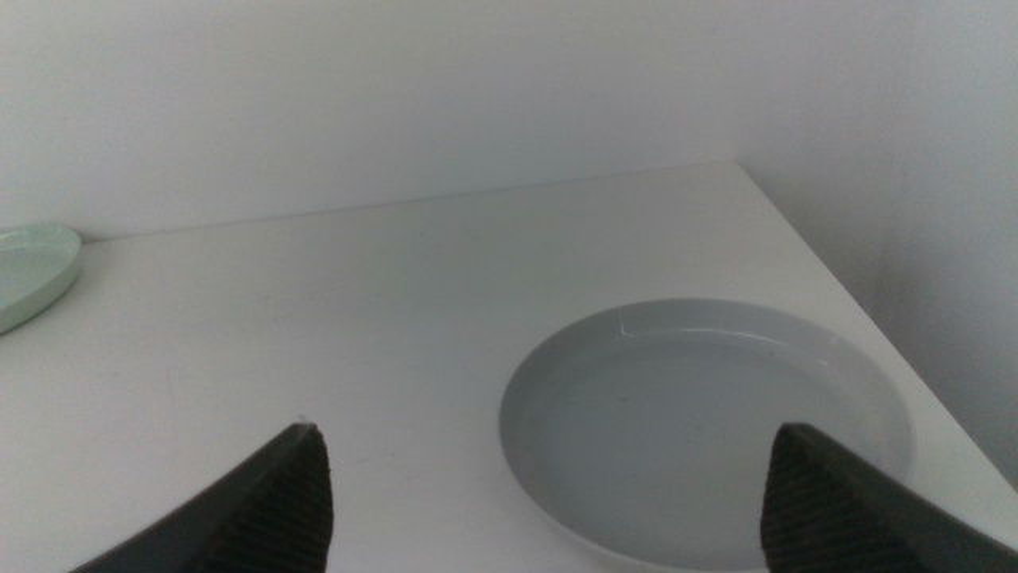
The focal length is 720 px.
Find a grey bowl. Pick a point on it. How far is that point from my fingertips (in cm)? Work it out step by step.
Where the fingertips would meet: at (542, 484), depth ≈ 11.9 cm
Grey bowl: at (710, 422), depth ≈ 35.8 cm
Forward = object depth - fingertip depth = 35.8 - 11.9 = 23.9 cm
Right of the fingertips ≈ 9.8 cm
Down from the fingertips ≈ 3.4 cm
Total distance = √(forward² + right² + down²) = √(23.9² + 9.8² + 3.4²) = 26.1 cm
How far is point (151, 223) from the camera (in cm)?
62.9
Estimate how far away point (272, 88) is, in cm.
57.6
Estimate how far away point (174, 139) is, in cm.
59.1
